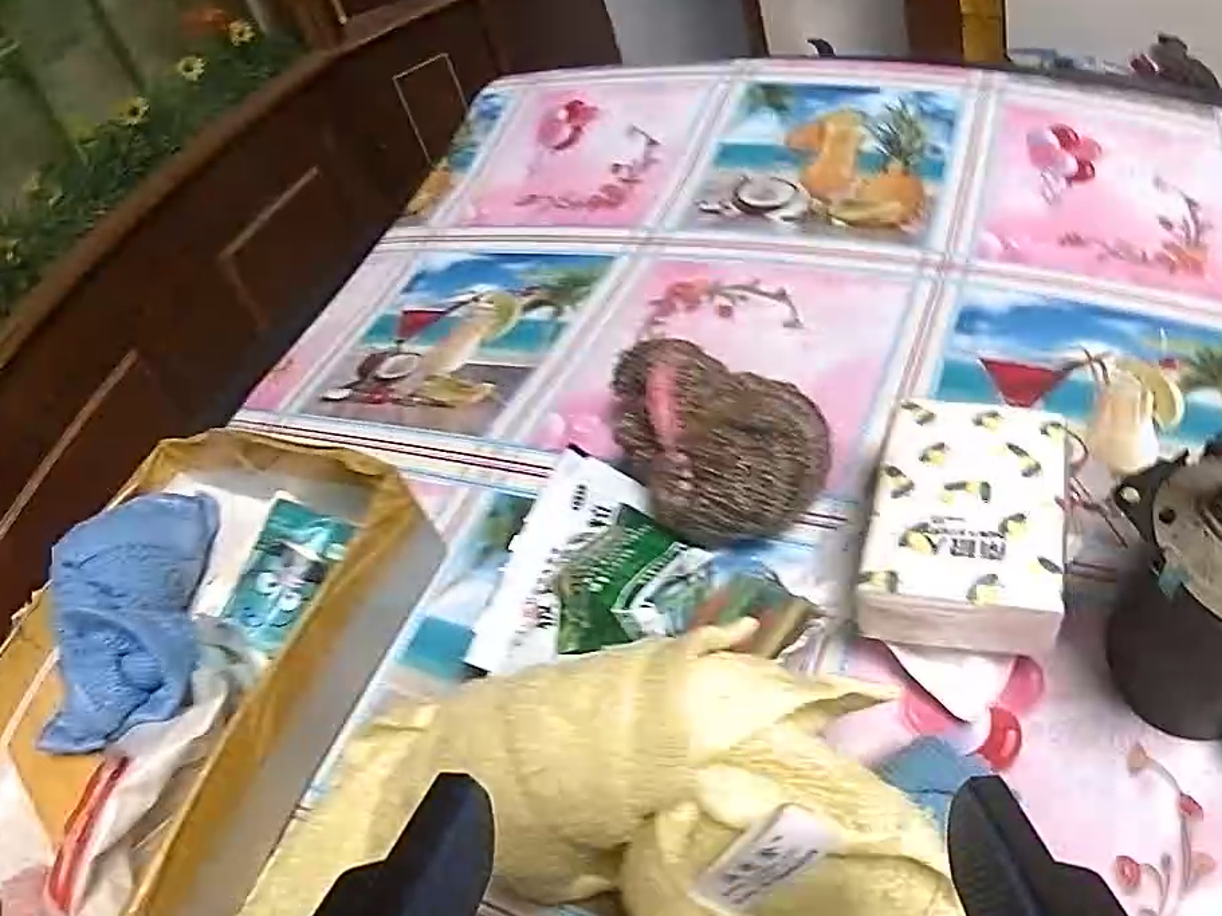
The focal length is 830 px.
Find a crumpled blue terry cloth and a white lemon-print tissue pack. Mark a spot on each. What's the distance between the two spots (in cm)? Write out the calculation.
Crumpled blue terry cloth: pixel (128, 622), depth ≈ 22.5 cm
White lemon-print tissue pack: pixel (966, 535), depth ≈ 20.5 cm
Difference across the image ≈ 26.2 cm
Depth difference = 22.5 - 20.5 = 2.0 cm
Straight-line distance = sqrt(difference across the image^2 + depth difference^2) = sqrt(26.2^2 + 2.0^2) = 26.3 cm
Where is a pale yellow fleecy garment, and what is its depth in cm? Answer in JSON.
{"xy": [718, 817], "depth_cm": 16.9}
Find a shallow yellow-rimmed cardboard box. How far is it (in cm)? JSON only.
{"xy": [289, 723], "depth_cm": 22.5}
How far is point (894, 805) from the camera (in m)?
0.17
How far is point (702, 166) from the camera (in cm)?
39.9
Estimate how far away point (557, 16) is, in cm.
126.7
